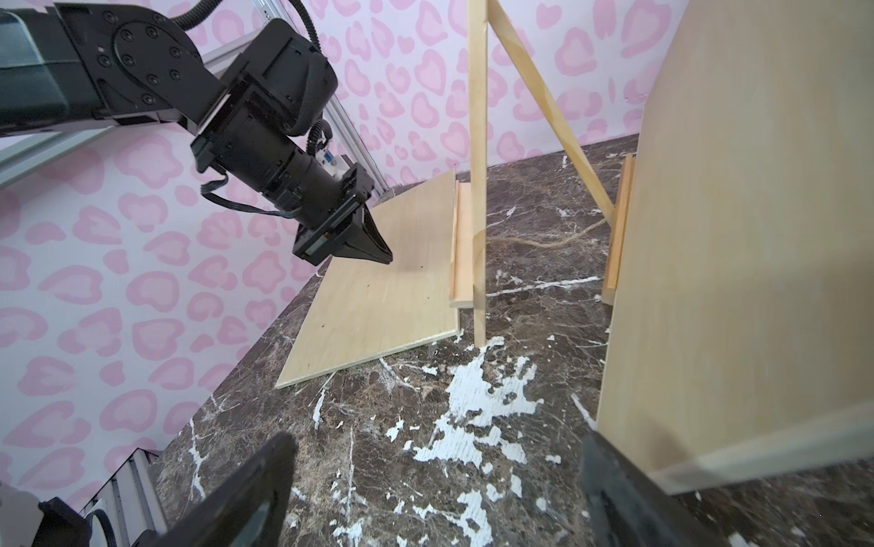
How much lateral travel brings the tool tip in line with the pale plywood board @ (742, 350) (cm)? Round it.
9 centimetres right

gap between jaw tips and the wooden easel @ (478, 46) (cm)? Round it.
21 centimetres

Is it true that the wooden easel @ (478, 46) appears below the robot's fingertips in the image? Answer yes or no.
No

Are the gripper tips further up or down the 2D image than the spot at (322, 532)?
Up

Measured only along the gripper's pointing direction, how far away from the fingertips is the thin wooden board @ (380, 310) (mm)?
326 millimetres

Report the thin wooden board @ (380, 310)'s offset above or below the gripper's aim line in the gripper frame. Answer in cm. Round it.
16 centimetres down

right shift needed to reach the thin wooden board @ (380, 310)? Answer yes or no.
No

